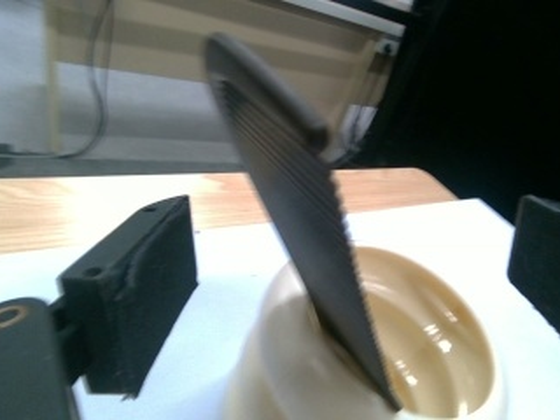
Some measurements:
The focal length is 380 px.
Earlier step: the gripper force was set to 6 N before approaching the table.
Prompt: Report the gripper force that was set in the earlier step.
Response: The gripper force was set to 6 N.

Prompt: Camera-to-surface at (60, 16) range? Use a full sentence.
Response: Looking through the camera, the surface at (60, 16) is about 118.2 centimetres away.

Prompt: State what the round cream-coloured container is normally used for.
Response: Holding food or drink.

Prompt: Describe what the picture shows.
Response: A black, comb-like object with fine ridges stands in a glossy cream-coloured container on a white surface, with black gripper fingers at the left and right edges.

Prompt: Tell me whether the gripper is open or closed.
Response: The gripper is open.

